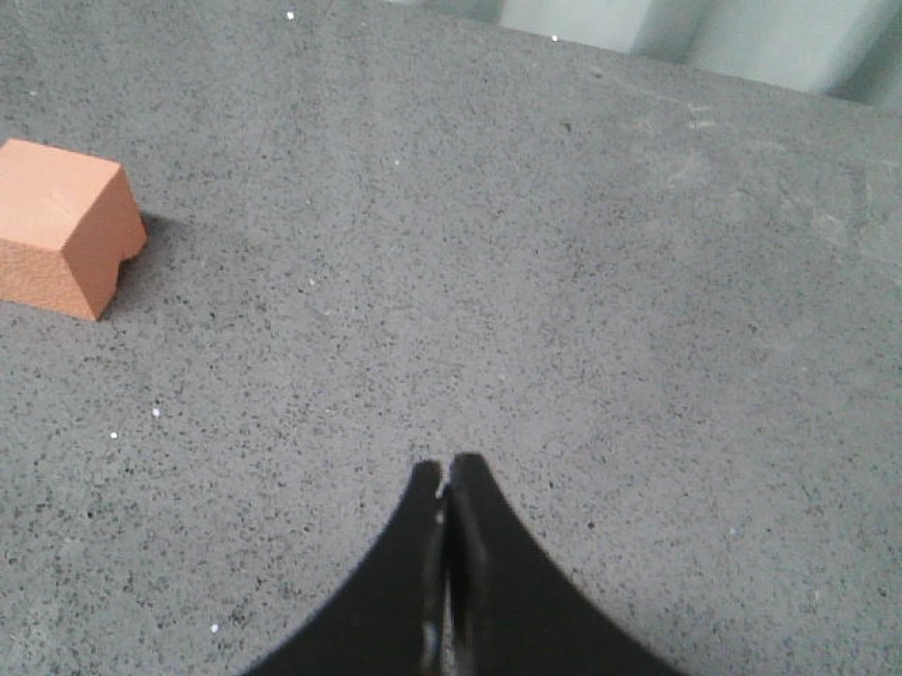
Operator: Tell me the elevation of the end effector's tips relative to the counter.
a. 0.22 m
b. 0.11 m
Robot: a.
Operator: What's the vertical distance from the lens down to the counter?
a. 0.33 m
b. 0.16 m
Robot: a.
